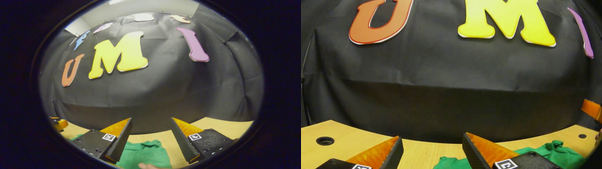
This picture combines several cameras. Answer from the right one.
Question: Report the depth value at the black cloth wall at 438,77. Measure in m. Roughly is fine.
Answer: 0.29

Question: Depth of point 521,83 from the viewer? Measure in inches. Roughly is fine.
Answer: 12

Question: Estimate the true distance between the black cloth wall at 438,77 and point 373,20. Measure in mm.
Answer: 365

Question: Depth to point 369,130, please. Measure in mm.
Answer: 294

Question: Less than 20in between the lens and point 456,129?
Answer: yes

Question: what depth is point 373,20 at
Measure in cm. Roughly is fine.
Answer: 30

